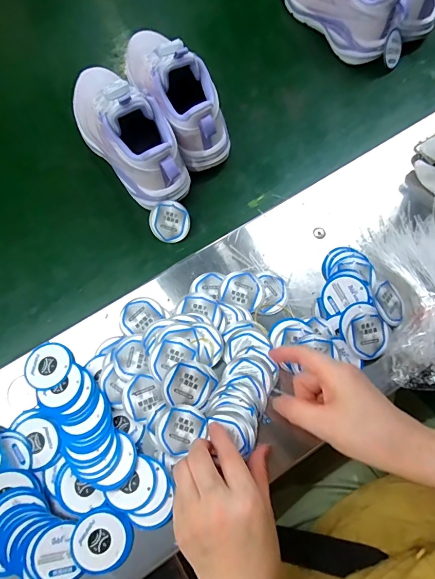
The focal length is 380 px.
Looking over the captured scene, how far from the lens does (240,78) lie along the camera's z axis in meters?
0.54

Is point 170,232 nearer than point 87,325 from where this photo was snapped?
No

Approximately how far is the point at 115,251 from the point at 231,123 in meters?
0.24

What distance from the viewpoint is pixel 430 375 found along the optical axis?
1.220 ft

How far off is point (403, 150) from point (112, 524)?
1.735ft

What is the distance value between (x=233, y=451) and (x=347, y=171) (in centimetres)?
35.9

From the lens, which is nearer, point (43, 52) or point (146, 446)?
point (146, 446)

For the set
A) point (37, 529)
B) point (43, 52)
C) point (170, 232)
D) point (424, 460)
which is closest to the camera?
point (424, 460)

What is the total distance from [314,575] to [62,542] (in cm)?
23.6

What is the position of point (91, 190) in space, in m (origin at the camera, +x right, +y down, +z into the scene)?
(-0.157, -0.123, 0.471)

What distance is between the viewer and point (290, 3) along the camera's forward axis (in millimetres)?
559

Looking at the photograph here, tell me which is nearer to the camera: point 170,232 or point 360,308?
point 360,308

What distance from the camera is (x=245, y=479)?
299 mm

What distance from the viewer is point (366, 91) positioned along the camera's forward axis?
527mm

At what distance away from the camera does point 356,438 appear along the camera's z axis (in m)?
0.28

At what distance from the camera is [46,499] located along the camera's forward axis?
0.34 meters

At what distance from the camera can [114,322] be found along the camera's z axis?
15.77 inches

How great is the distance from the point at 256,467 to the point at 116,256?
0.28 metres

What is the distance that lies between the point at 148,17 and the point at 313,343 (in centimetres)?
54.2

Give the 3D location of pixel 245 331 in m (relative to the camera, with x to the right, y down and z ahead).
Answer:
(0.029, 0.043, 0.392)

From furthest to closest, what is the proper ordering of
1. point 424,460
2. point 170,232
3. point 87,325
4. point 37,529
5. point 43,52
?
point 43,52, point 170,232, point 87,325, point 37,529, point 424,460

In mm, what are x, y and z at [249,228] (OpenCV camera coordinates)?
(37, -70, 430)

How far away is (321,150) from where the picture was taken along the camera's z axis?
50.0 centimetres
